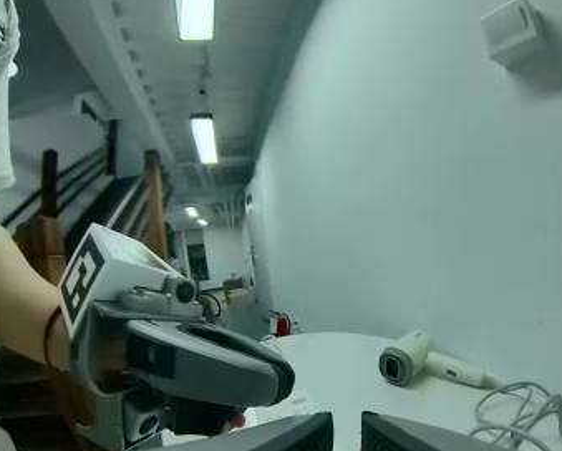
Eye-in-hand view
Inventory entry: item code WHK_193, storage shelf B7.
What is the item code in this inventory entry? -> WHK_193
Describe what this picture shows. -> A person's arm holds a gripper device with a printed marker beside a white table with a hair dryer on it, in a long room with ceiling lights and a staircase.
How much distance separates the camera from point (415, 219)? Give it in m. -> 0.521
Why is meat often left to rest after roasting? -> Resting helps the meat hold on to its juices when it is cut.
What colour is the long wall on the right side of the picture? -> White, with a pale bluish tint
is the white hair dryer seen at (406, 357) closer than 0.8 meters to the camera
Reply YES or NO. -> YES
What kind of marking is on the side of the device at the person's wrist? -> A black and white square marker pattern
